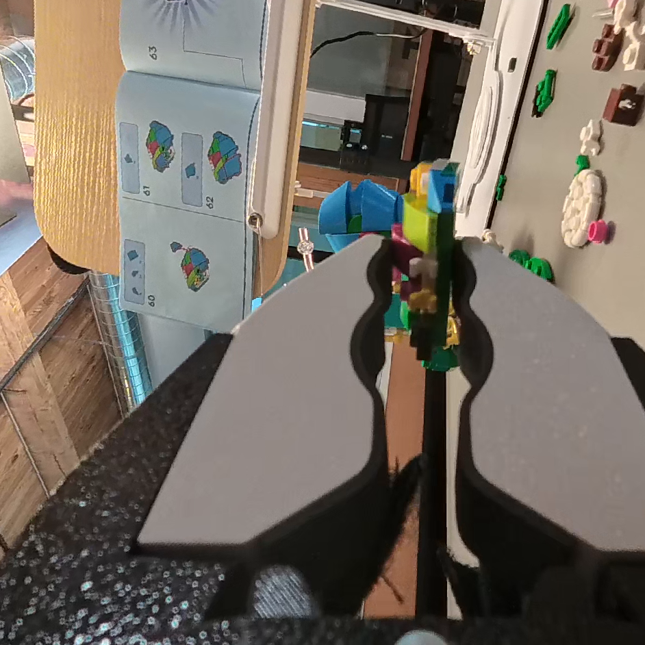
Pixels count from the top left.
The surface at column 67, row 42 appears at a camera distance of 46.6 cm.
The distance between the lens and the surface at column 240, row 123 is 41.0 cm.
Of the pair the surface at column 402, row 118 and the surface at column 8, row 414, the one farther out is the surface at column 8, row 414.
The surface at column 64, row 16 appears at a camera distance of 46.1 cm.
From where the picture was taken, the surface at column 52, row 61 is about 47.7 cm away.
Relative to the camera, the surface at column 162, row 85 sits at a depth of 43.4 cm.
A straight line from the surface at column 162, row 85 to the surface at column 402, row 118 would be 290.6 cm long.
